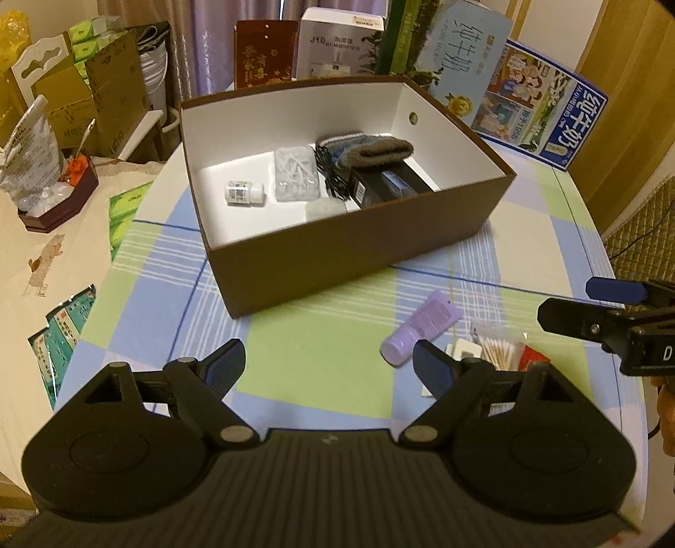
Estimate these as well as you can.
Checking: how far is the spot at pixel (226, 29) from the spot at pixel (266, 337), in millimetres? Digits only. 1486
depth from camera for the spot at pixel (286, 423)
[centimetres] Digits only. 26
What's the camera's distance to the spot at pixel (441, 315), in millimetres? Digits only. 322
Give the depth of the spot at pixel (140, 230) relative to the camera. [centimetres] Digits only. 35
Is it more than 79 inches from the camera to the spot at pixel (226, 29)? no
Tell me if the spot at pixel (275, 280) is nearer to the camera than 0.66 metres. yes
